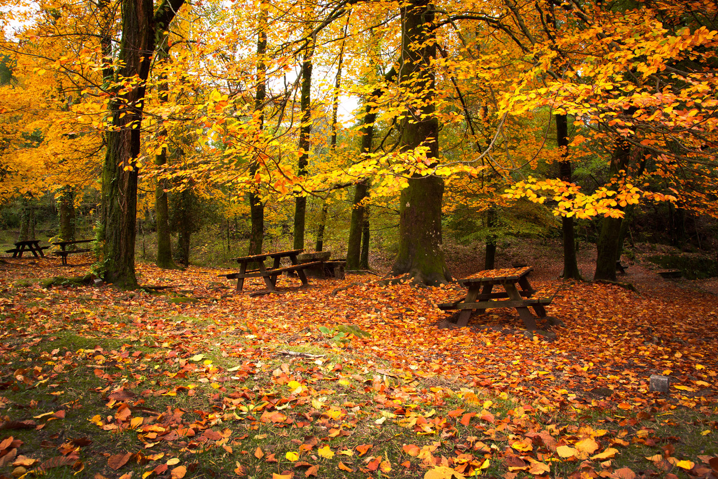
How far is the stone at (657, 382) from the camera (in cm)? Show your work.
Endpoints: (649, 384), (669, 383)
Physical size: about 20.2 cm
Size in pixels = sqrt((669 - 649)^2 + (384 - 383)^2) = 20 px
Focal length: about 370 px
Depth = focal length * physical size / size in pixels = 370 * 20.2 / 20 = 373.7 cm
